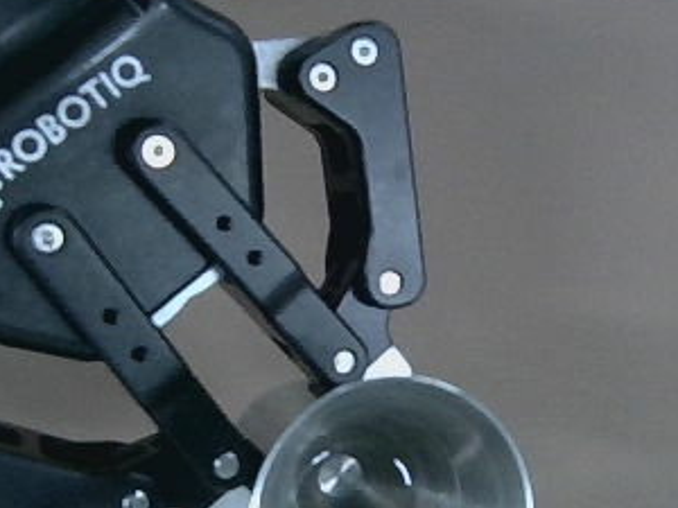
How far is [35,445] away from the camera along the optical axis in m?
0.200

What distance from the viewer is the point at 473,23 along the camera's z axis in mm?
451

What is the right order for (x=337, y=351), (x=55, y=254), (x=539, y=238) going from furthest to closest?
1. (x=539, y=238)
2. (x=337, y=351)
3. (x=55, y=254)

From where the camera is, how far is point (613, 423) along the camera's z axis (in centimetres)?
39.7

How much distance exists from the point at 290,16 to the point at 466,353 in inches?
6.30

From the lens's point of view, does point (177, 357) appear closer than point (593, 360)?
Yes

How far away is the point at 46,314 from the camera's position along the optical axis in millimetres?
193

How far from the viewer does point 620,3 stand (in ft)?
1.510

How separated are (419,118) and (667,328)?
5.22 inches

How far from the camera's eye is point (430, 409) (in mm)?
180

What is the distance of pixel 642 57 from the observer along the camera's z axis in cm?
45.2

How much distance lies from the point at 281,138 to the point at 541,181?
0.353 feet

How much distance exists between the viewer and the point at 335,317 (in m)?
0.209

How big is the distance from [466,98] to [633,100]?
0.073 m

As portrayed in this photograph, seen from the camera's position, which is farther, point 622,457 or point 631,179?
point 631,179

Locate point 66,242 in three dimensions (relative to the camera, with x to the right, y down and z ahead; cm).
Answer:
(-4.8, -0.2, 19.0)

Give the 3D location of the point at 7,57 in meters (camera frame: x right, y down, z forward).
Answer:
(-0.055, -0.032, 0.178)

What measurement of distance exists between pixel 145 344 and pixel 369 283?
1.82 inches

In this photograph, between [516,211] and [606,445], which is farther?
[516,211]

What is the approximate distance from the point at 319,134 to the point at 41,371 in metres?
0.207

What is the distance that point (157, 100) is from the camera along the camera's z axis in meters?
0.197

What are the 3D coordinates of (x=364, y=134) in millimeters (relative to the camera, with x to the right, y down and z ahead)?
(5, -24, 210)

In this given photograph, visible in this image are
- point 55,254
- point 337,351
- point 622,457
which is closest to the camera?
point 55,254
